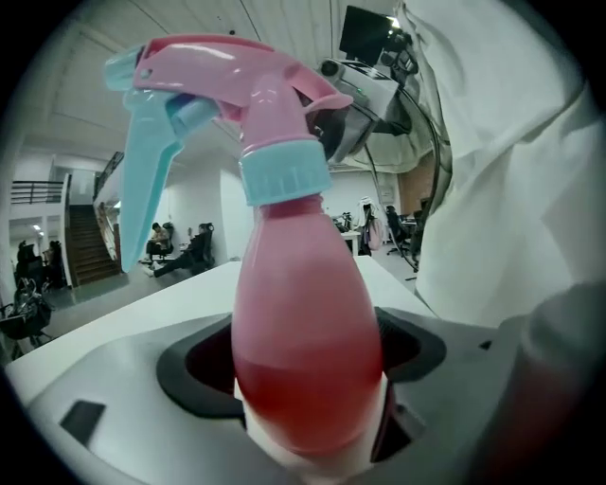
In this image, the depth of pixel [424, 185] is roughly 2.77 metres.
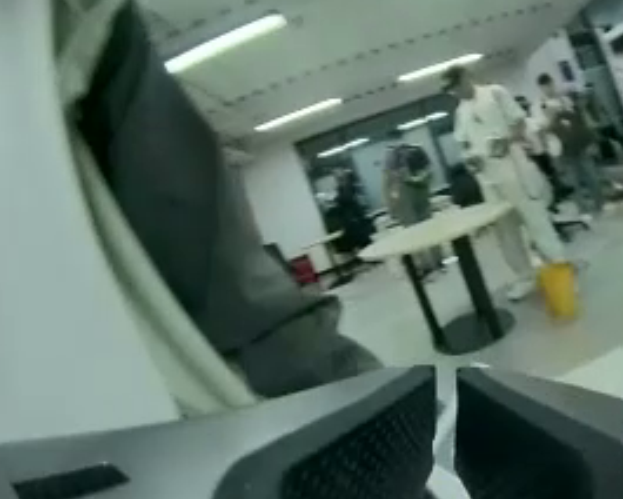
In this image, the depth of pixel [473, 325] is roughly 2.05 metres.
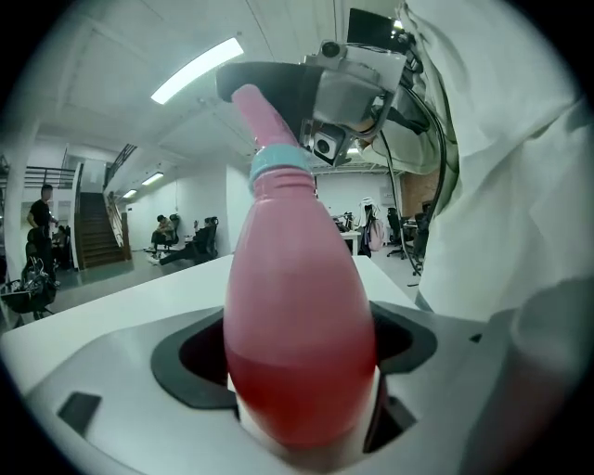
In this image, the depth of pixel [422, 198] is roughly 3.20 metres.
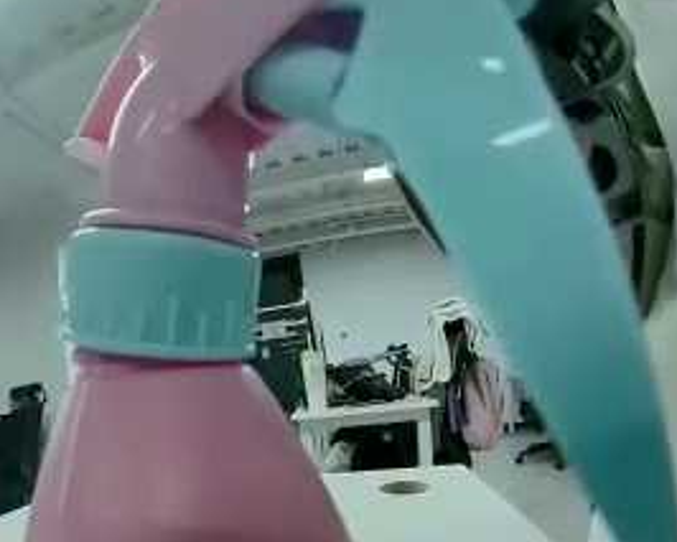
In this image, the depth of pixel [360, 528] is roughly 0.35 metres.
